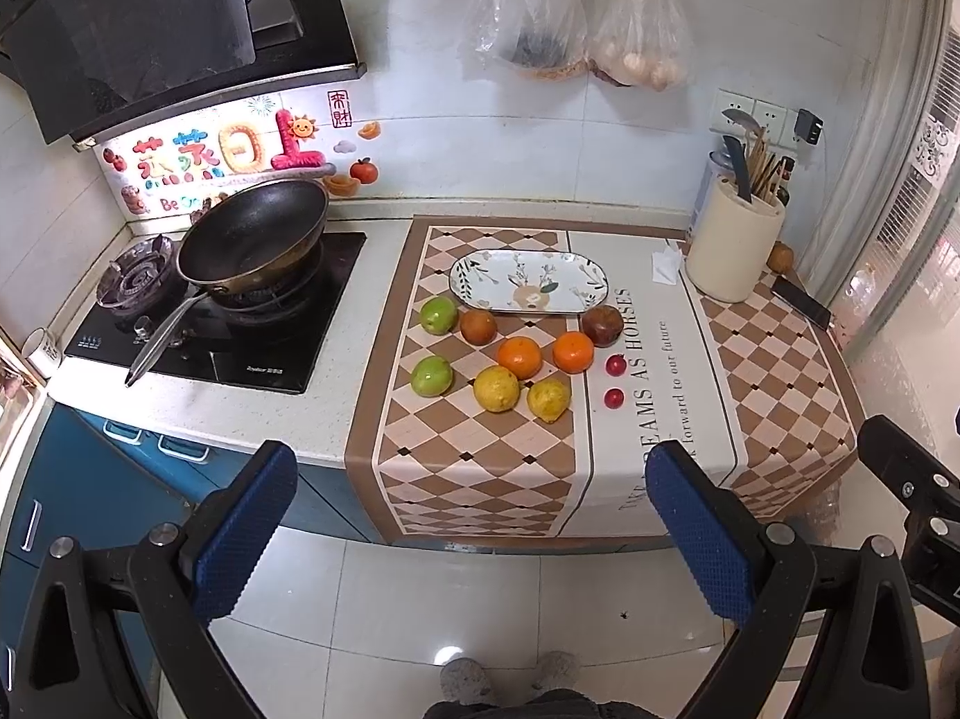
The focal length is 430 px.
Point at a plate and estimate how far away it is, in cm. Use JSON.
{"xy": [502, 278], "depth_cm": 76.4}
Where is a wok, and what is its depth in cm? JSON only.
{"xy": [249, 240], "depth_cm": 76.8}
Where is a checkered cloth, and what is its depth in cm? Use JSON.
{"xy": [791, 412], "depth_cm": 54.6}
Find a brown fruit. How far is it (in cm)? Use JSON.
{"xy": [603, 321], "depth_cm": 62.7}
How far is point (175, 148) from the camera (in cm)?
78.7
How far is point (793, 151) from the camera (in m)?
0.68
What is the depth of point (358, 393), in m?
0.61
